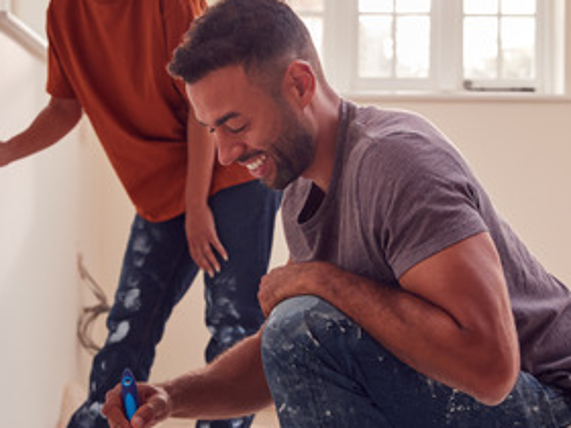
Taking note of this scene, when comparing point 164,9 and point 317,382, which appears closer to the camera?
point 317,382

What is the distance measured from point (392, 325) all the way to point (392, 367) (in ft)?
0.32

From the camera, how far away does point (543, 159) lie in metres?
4.85

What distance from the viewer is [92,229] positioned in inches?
181

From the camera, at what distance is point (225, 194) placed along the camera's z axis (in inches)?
100

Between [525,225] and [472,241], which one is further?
[525,225]

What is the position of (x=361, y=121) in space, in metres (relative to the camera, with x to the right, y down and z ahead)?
(0.09, -0.11, 1.61)

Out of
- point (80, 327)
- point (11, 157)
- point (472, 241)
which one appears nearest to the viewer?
point (472, 241)

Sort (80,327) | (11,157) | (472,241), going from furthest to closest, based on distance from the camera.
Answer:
(80,327)
(11,157)
(472,241)

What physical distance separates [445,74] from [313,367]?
3.59 meters

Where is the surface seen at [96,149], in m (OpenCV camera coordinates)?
(-0.67, -0.23, 4.63)

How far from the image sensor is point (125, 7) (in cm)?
257

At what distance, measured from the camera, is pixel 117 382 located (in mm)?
2632

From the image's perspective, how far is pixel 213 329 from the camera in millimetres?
2606

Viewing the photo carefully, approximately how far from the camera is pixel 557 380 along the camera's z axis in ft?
5.32

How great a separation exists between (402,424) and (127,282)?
46.9 inches

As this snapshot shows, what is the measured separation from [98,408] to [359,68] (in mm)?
2686

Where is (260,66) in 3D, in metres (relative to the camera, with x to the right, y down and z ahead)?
(-0.03, -0.18, 1.59)

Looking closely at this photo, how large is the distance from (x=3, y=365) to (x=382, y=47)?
2385 mm

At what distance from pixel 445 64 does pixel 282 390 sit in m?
3.59

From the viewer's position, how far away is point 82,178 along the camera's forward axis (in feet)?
14.5

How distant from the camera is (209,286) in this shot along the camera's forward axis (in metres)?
2.59

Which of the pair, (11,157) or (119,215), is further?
(119,215)
